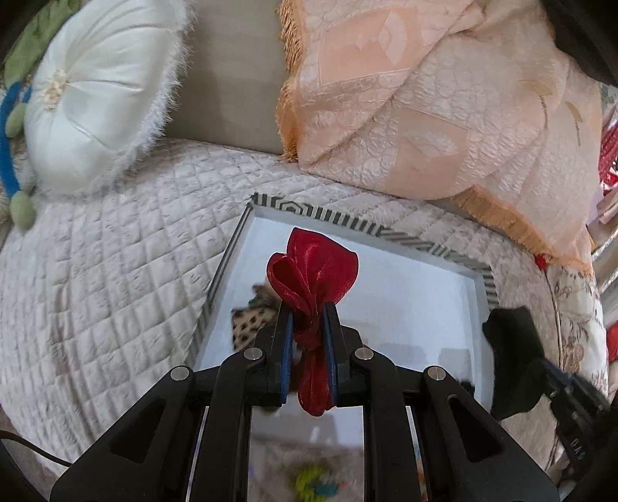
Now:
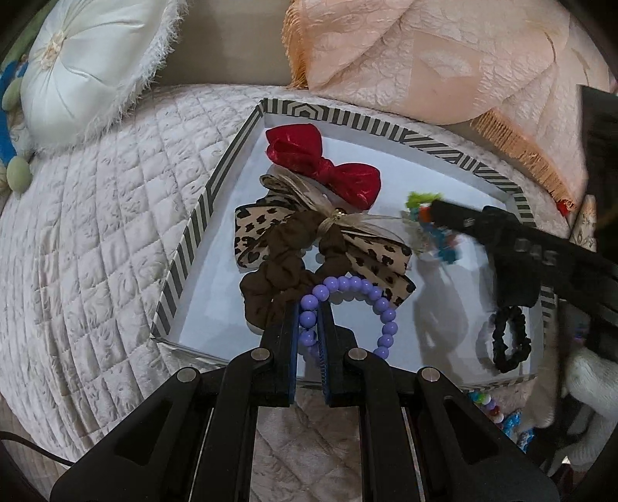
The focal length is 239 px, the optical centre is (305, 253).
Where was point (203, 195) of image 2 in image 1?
[204, 303]
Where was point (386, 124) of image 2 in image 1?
[364, 222]
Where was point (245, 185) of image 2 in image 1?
[237, 281]
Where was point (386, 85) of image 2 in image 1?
[371, 165]
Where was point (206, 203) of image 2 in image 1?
[206, 308]
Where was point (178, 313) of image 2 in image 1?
hidden
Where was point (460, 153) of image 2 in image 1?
[432, 243]
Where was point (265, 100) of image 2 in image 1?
[256, 195]
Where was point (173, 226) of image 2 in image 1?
[177, 312]
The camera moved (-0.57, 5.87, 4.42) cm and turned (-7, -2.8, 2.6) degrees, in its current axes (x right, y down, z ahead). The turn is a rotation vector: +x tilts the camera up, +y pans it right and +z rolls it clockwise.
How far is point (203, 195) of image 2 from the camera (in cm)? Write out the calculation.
In image 1: (204, 303)
Lens distortion: too large to triangulate
Estimated depth ≈ 13.8 cm
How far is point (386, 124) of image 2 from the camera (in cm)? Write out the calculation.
In image 1: (364, 222)
Lens distortion: too large to triangulate
Estimated depth ≈ 20.0 cm
